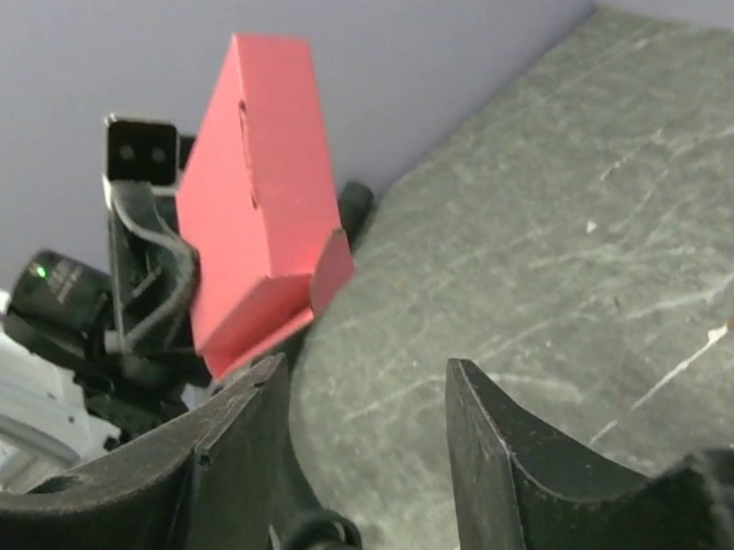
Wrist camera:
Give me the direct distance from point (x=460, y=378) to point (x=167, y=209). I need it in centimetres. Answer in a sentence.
As the crow flies, point (x=460, y=378) to point (x=167, y=209) is 27 centimetres.
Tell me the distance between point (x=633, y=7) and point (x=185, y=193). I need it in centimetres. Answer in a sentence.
As the crow flies, point (x=633, y=7) to point (x=185, y=193) is 73 centimetres.
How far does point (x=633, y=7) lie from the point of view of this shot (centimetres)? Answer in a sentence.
From the lens, point (x=633, y=7) is about 79 centimetres away.
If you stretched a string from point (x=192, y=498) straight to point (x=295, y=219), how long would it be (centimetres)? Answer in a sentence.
The direct distance between point (x=192, y=498) and point (x=295, y=219) works out to 12 centimetres.
